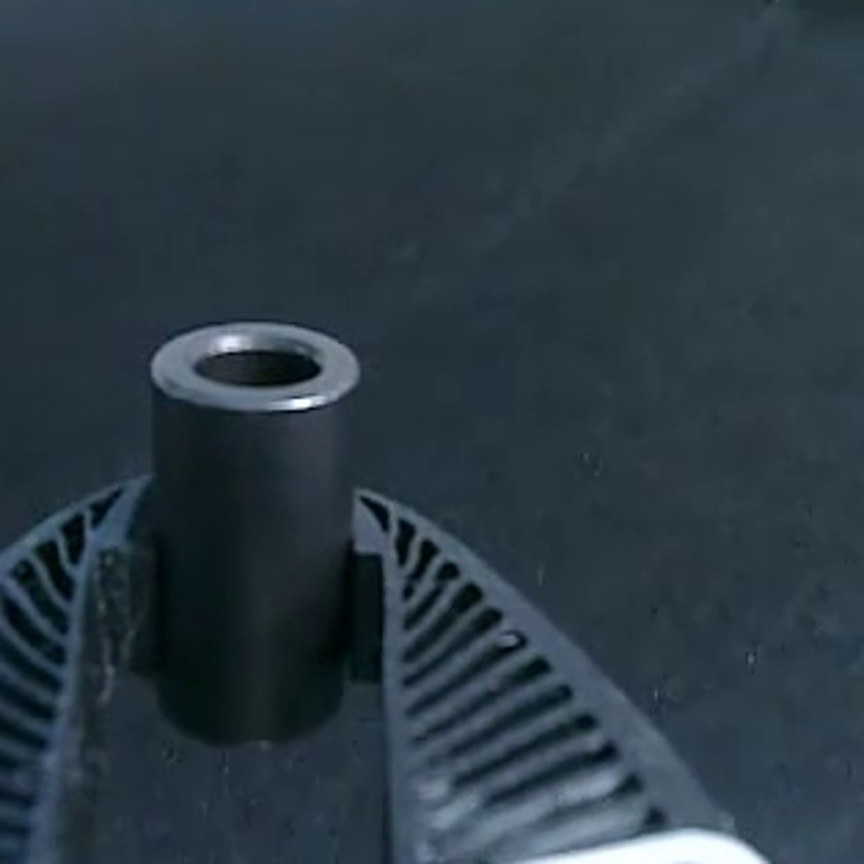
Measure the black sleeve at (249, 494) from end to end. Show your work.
Actual size: about 4.2 cm
Endpoints: (239, 742), (257, 322)
Apparent size = sqrt((257 - 239)^2 + (742 - 322)^2) = 420 px
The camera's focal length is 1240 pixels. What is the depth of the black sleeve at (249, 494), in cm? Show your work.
Distance = focal length * actual size / apparent size = 1240 * 4.2 / 420 = 12.4 cm
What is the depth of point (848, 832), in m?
0.215
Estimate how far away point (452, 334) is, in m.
0.316
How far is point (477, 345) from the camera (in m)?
0.313
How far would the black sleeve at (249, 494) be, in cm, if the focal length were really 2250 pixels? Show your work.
Distance = focal length * actual size / apparent size = 2250 * 4.2 / 420 = 22.5 cm
